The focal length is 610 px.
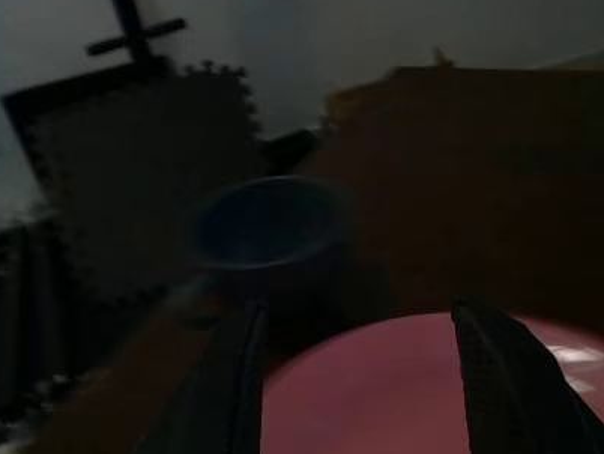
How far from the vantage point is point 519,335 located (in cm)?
8.9

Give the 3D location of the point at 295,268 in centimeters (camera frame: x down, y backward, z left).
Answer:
(2.2, -32.1, 0.3)

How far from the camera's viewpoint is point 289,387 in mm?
301

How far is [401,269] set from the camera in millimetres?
394

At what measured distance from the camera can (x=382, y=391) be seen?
0.979 ft

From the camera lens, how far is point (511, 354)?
0.277 feet

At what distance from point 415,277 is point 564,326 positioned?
93 mm

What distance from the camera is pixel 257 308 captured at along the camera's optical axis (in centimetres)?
10.2

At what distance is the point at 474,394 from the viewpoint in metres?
0.095

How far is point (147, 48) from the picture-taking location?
1523 mm

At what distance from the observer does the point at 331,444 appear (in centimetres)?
27.7

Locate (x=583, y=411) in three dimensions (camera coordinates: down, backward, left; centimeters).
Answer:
(2.3, -7.6, -3.5)

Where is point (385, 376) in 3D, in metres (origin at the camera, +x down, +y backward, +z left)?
(0.074, -0.304, -0.042)
